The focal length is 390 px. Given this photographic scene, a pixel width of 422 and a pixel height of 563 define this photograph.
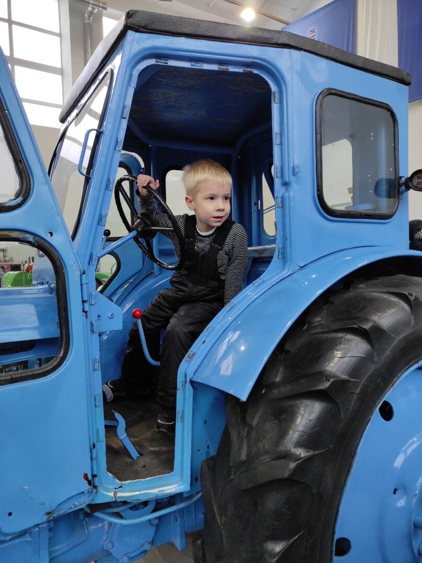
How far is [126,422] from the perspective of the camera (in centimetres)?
177

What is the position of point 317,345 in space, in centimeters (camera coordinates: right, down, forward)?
(30, 18, 112)

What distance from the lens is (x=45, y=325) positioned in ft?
3.63

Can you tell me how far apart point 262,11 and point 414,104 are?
3974 millimetres

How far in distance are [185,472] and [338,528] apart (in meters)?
0.48

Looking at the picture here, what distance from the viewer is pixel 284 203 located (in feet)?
4.30

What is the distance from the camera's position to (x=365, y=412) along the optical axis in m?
1.08

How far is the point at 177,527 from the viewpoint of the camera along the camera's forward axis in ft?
4.44

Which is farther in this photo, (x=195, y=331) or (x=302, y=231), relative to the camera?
(x=195, y=331)

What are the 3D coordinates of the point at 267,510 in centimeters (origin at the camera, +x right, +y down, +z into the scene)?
(14, 58, 100)

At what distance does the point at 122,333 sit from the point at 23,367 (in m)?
1.13

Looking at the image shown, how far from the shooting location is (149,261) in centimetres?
251

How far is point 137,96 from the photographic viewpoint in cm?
179

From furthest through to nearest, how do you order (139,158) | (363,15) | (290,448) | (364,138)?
1. (363,15)
2. (139,158)
3. (364,138)
4. (290,448)

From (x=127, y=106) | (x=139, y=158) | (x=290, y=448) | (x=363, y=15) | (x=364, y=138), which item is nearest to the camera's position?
(x=290, y=448)

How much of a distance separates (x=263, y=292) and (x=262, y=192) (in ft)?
5.03

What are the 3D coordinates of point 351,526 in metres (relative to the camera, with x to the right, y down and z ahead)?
(0.41, 0.71, 1.15)

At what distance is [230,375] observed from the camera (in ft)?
3.64

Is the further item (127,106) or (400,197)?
(400,197)

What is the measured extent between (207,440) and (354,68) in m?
1.43

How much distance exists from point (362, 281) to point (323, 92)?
669 millimetres

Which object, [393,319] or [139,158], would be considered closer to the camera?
[393,319]

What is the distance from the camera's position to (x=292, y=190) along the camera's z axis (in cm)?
131
